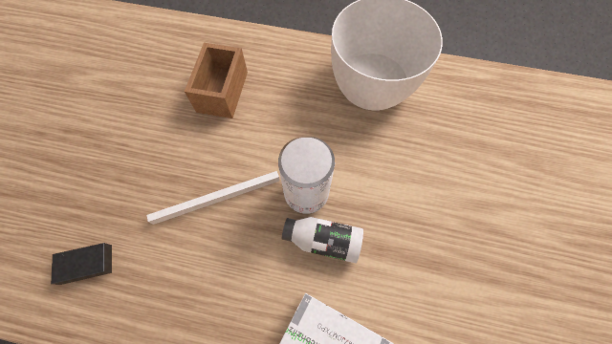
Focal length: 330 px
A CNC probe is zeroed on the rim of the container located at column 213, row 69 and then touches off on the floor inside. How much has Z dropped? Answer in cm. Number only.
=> 5.0
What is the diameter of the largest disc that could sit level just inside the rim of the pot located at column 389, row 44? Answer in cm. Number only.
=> 15.3
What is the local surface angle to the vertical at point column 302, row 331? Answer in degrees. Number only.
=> 90
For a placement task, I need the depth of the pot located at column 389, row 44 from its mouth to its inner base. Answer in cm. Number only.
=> 10.1
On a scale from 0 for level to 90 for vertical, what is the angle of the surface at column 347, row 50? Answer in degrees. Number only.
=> 70
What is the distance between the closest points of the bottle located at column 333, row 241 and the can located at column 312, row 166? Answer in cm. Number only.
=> 1.0
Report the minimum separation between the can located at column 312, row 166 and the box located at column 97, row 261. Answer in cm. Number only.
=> 25.1
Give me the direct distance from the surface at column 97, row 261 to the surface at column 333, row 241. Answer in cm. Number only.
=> 31.3
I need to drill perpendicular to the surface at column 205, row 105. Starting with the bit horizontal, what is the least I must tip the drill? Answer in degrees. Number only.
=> 0
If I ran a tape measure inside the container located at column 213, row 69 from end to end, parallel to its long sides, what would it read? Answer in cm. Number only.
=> 7.9
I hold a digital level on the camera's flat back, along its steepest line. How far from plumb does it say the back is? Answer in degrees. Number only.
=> 68
